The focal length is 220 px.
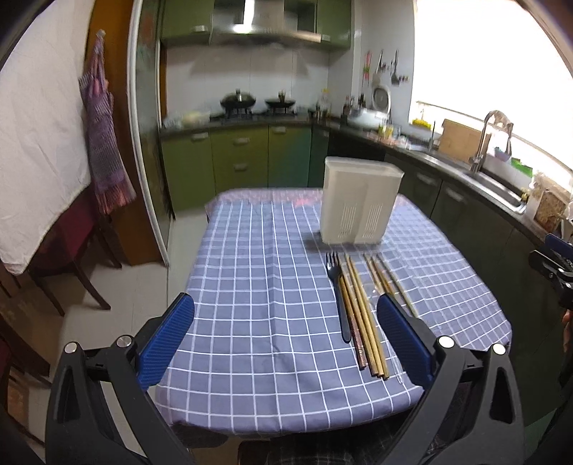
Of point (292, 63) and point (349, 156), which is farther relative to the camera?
point (292, 63)

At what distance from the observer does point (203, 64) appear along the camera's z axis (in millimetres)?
1533

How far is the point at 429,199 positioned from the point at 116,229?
180.1 cm

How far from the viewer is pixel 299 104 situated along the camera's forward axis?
83.03 inches

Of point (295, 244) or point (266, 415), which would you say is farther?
point (295, 244)

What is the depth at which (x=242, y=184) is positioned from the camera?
73.37 inches

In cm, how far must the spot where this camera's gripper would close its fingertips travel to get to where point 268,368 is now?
17.1

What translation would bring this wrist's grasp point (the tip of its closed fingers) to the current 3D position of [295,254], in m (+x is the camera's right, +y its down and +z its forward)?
(0.021, 0.005, 0.290)

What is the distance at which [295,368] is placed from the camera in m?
0.24

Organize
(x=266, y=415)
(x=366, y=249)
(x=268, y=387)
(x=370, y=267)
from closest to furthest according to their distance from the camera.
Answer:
(x=266, y=415) < (x=268, y=387) < (x=370, y=267) < (x=366, y=249)

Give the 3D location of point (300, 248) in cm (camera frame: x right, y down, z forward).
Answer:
(3.2, 2.9, 43.7)

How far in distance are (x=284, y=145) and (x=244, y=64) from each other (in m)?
1.00

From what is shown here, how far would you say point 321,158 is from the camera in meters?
1.75

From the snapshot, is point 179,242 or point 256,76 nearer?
point 179,242

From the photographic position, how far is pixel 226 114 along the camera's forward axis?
171.3cm

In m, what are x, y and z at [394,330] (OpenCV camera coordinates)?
(0.052, 0.045, 0.087)

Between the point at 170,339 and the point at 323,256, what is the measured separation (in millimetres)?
362

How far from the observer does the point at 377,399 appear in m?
0.20

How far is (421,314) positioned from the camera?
0.30 metres

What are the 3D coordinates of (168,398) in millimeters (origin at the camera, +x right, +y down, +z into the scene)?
(-141, 200, 183)

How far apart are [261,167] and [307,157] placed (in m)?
0.44

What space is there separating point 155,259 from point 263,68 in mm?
2021

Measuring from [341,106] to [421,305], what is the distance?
220.9 cm

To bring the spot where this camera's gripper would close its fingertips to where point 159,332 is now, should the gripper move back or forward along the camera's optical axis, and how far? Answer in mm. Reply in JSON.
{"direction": "back", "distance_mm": 56}

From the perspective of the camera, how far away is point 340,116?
2.03m

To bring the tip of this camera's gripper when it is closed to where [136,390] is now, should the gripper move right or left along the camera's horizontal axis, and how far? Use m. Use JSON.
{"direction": "left", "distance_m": 0.045}

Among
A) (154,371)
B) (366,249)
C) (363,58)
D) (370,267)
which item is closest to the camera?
(154,371)
